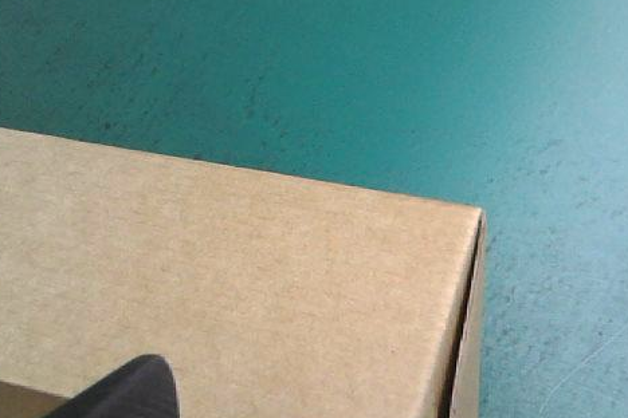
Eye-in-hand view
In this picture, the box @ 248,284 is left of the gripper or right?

Left.

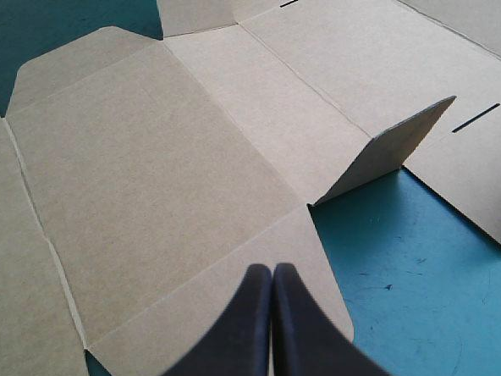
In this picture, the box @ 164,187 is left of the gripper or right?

Left.

